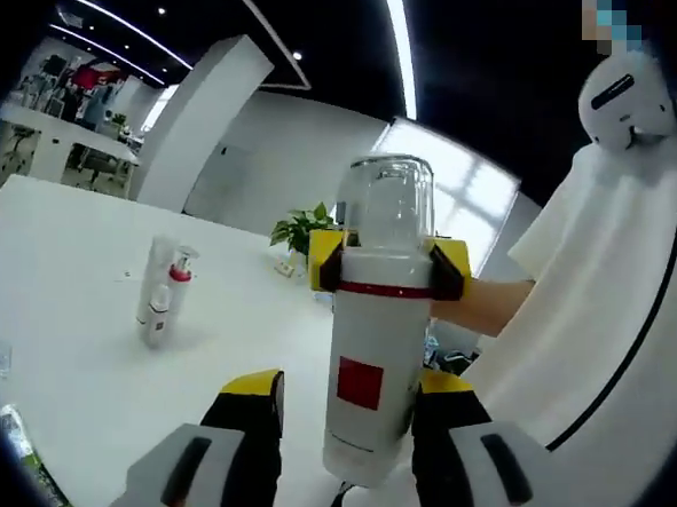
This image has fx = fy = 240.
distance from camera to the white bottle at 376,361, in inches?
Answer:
Around 2.8 in
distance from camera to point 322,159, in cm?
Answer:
Around 280.9 cm
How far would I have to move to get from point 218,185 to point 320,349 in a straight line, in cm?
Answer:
Around 327.5 cm
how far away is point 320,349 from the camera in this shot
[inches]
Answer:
Around 25.1 in
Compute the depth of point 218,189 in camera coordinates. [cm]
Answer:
Around 312.8 cm
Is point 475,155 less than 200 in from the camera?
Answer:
Yes
